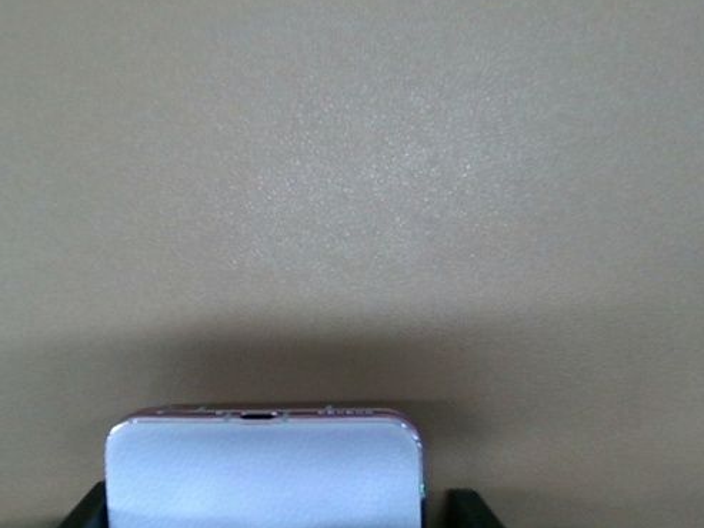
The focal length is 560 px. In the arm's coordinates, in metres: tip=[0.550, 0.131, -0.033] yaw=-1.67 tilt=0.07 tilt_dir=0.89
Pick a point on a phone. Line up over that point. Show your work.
Phone: at (263, 510)
Spot straight below the gripper: (289, 496)
Gap right in the picture ≈ -0.001 m
Gap up in the picture ≈ 0.014 m (measured in the arm's xy plane; from this camera angle, the point appears below the landing spot)
Picture right, in the arm's axes = (cos(yaw), sin(yaw)) = (cos(-1.67), sin(-1.67)) = (-0.099, -0.995)
Picture up, in the arm's axes = (-sin(yaw), cos(yaw)) = (0.995, -0.099)
Move = gap right · picture right + gap up · picture up = -0.001 · (-0.099, -0.995) + 0.014 · (0.995, -0.099) = (0.014, 0.000) m
Goal = tip + move = (0.550, 0.131) + (0.014, 0.000) = (0.564, 0.131) m
Length of the move = √(0.014² + 0.000²) = 0.014 m
Lined up already (within 0.02 m)? 0.014 < 0.02, so yes
